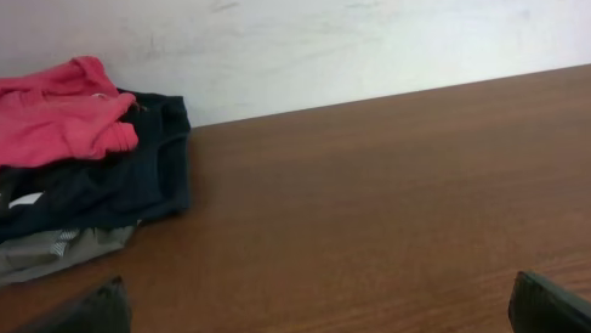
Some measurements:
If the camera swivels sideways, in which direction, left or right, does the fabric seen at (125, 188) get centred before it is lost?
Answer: Left.
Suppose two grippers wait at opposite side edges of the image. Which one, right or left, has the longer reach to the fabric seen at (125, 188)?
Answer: Right.
